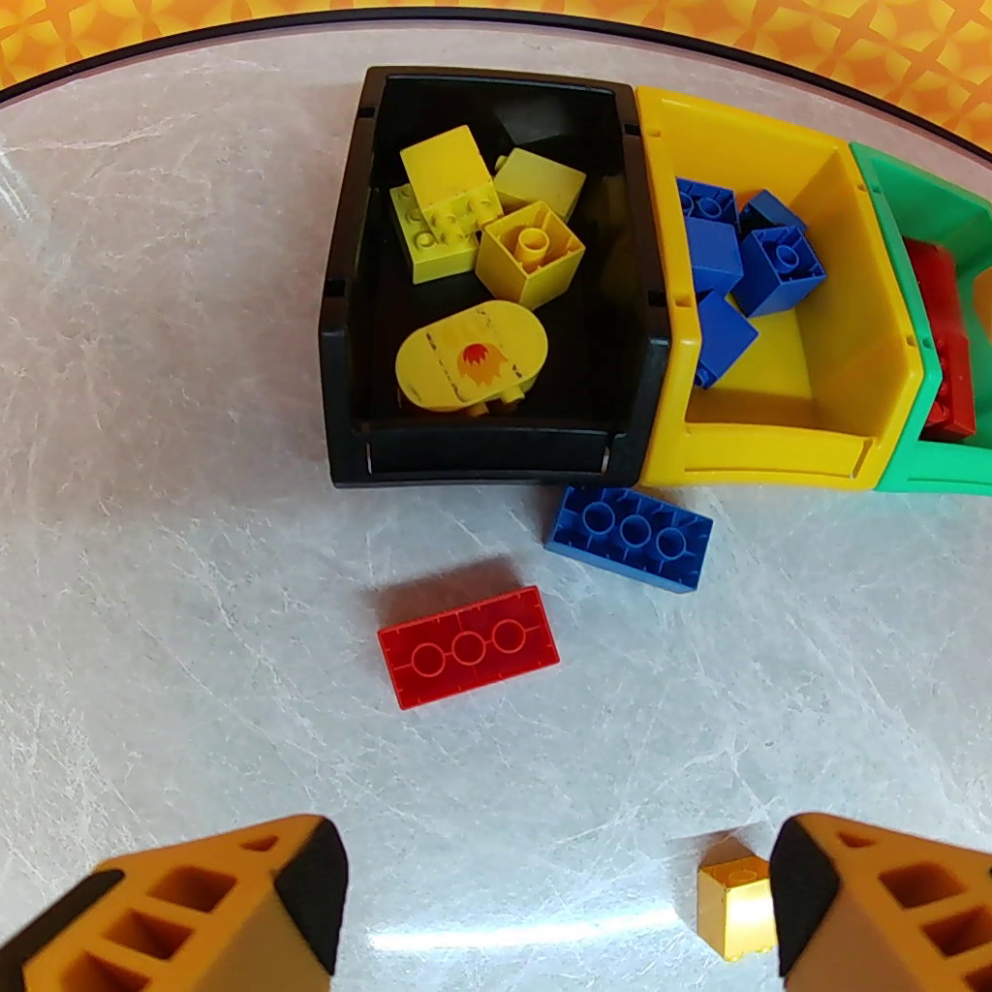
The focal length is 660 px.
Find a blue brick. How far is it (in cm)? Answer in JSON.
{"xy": [629, 537], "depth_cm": 26.8}
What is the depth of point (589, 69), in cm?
34.2
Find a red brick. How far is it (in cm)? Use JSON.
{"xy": [469, 646], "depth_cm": 24.5}
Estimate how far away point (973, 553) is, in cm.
32.2
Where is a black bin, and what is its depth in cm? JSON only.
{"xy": [342, 320], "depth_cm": 20.0}
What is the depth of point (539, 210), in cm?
26.1
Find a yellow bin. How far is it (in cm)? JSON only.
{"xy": [846, 320], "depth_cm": 28.1}
